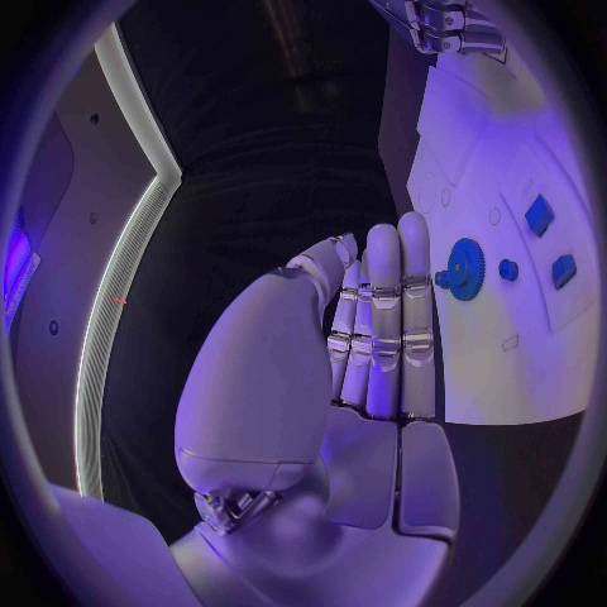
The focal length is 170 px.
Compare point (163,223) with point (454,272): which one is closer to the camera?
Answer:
point (454,272)
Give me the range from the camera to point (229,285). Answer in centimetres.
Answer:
around 76.1cm
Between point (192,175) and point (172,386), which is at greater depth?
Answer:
point (192,175)
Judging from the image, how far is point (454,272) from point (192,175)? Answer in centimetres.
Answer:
around 173.7cm
